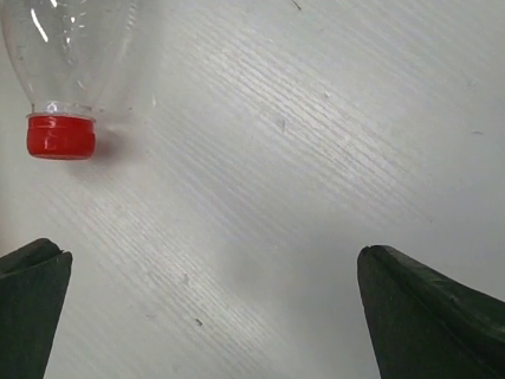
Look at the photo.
[request] If this image were split down the middle into two tiles, which tile would lack the red cap @ x=62, y=133, right or left?
[reply] Right
[request] If the red cap @ x=62, y=133 slid a bit rightward in the camera's view, would the room between it and the gripper become smaller or larger?
[reply] Smaller
